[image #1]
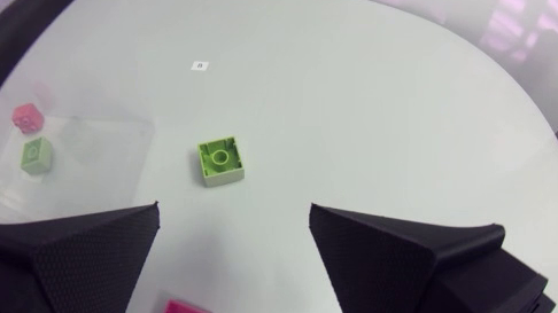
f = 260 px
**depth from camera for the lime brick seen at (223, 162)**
21.2 centimetres.

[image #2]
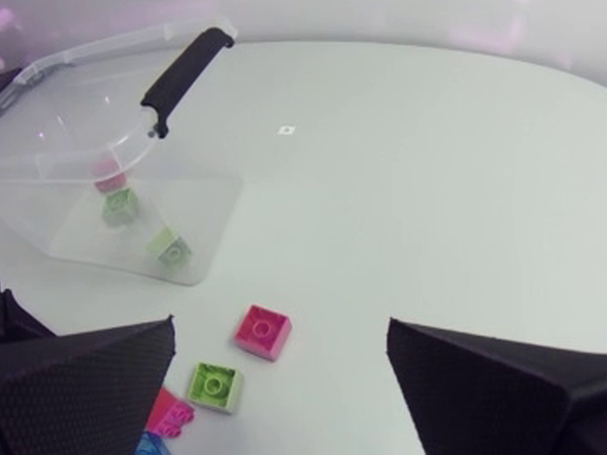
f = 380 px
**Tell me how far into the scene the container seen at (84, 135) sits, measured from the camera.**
40.3 centimetres.

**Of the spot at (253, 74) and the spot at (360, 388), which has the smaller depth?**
The spot at (360, 388).

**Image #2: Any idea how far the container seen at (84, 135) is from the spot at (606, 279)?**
58.5 centimetres.

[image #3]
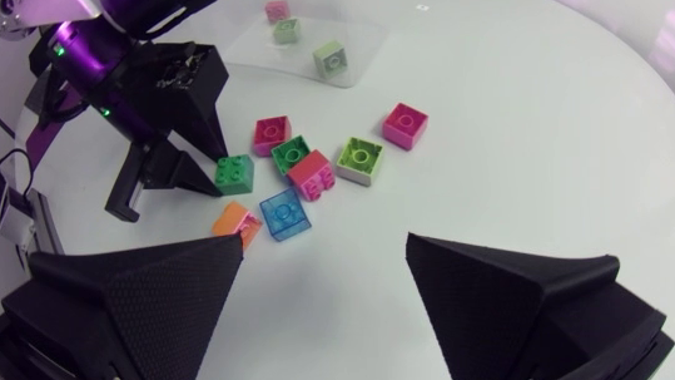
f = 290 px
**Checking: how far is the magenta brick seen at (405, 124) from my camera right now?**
25.6 centimetres.

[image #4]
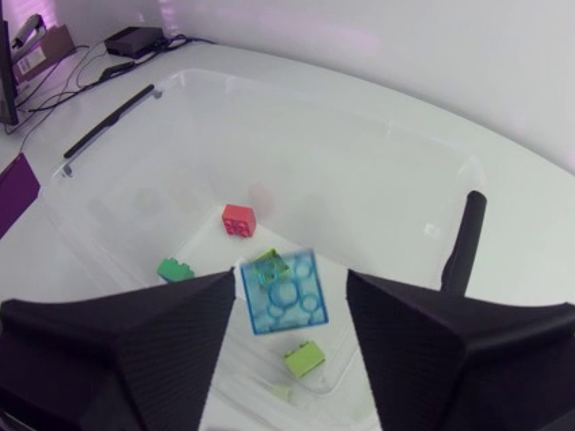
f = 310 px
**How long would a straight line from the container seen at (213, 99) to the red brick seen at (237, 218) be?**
13.1 centimetres.

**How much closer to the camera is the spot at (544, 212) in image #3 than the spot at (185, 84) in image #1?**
5.3 centimetres.

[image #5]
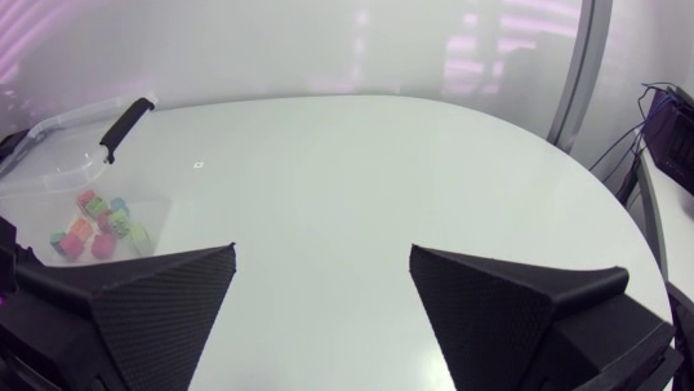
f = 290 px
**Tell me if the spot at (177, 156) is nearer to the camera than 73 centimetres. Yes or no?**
Yes.

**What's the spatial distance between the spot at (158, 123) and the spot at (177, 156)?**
20.3 centimetres.

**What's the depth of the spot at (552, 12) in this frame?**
54.3 centimetres.

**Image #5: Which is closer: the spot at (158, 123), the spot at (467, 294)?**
The spot at (467, 294).

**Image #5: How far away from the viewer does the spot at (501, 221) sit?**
38.7 centimetres.

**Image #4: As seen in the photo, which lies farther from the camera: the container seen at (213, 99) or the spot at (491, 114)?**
The spot at (491, 114).

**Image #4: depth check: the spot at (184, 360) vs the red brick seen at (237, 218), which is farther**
The red brick seen at (237, 218).

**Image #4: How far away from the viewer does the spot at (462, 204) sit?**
16.6 centimetres.

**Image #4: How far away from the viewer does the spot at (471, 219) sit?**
13.6 centimetres.

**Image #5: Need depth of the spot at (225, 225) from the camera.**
37.7 centimetres.

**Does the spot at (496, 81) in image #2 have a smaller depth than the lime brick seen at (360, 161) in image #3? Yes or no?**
No.

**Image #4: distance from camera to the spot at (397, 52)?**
47.0 centimetres.

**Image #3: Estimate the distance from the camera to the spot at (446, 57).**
31.1 centimetres.

